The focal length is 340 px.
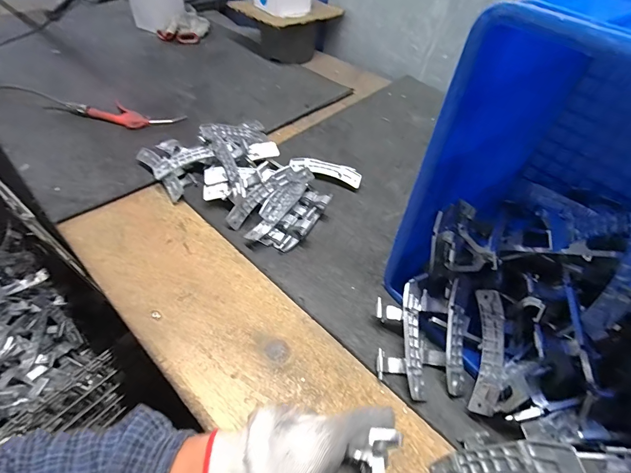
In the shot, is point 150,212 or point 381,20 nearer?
point 150,212

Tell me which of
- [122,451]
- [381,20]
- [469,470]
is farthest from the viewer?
[381,20]

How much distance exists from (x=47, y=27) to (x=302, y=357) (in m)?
1.388

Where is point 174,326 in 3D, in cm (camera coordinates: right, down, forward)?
(-20.5, 13.0, 49.6)

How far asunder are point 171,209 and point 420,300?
47.8 cm

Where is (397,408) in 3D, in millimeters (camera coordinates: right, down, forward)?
(106, 222, 442)

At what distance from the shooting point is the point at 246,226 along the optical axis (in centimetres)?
63.2

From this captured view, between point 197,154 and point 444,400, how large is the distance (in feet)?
1.933

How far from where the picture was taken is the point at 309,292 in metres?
0.548

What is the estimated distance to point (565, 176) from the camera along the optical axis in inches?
21.41

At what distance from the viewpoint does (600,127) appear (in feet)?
1.567

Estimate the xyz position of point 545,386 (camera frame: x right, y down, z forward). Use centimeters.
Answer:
(28.0, 18.3, 41.9)

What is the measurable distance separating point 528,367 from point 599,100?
0.369 m

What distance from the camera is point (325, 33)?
118.3 cm

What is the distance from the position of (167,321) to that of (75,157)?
0.448 meters

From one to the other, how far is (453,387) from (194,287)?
0.403 m

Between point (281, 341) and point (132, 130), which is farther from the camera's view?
point (132, 130)

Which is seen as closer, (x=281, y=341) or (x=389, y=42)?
(x=281, y=341)

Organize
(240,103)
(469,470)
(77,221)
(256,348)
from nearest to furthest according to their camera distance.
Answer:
(469,470) → (256,348) → (77,221) → (240,103)

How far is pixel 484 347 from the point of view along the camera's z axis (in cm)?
44.7

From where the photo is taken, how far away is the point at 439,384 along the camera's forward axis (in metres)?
0.468

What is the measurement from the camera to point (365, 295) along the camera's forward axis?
55.6 centimetres

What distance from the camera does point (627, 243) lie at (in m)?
0.401
